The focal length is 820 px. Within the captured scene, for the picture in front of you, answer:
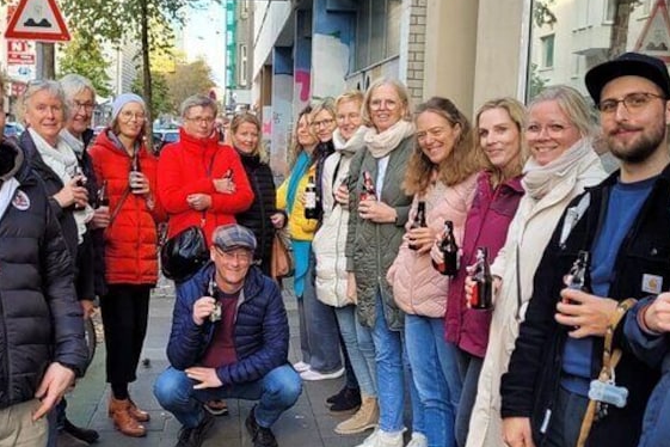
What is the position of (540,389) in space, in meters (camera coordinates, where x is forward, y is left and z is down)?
(2.71, -0.67, 0.54)

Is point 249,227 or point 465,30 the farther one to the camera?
point 465,30

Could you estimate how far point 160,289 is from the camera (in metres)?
9.88

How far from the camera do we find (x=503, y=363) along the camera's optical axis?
3204mm

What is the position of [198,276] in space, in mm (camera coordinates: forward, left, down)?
(4875, 819, 320)

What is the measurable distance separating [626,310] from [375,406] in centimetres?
333

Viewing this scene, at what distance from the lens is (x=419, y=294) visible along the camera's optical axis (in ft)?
13.5

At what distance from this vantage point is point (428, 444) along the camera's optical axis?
13.8 feet

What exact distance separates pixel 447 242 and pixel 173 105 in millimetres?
55804

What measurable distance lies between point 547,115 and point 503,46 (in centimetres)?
322

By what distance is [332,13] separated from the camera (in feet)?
47.0

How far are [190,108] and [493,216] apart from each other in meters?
2.66

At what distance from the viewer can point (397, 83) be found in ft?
15.5

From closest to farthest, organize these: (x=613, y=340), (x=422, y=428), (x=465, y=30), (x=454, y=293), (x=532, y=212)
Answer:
(x=613, y=340) < (x=532, y=212) < (x=454, y=293) < (x=422, y=428) < (x=465, y=30)

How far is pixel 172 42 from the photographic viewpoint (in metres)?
20.2

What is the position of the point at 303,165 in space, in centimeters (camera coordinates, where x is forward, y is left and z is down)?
(629, 24, -44)

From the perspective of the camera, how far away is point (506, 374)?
2.83 metres

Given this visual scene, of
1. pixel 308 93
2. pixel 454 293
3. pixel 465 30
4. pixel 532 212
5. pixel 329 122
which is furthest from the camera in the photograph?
pixel 308 93

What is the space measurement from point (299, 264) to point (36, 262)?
364 cm

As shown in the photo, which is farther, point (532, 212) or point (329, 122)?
point (329, 122)

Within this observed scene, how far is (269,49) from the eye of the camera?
2688 centimetres

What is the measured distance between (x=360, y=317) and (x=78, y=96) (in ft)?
6.98

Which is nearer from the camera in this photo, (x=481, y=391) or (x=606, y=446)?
(x=606, y=446)
